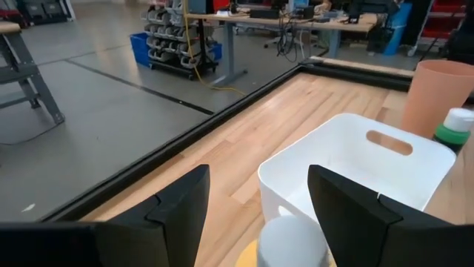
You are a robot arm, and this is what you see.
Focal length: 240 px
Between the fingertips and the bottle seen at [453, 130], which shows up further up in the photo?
The bottle seen at [453, 130].
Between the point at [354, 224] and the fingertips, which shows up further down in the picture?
The point at [354, 224].
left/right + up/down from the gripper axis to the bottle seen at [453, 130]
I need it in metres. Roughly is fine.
Right by 0.26 metres; down by 0.04 metres.
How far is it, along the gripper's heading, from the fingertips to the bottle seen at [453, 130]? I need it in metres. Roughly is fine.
0.19 metres.
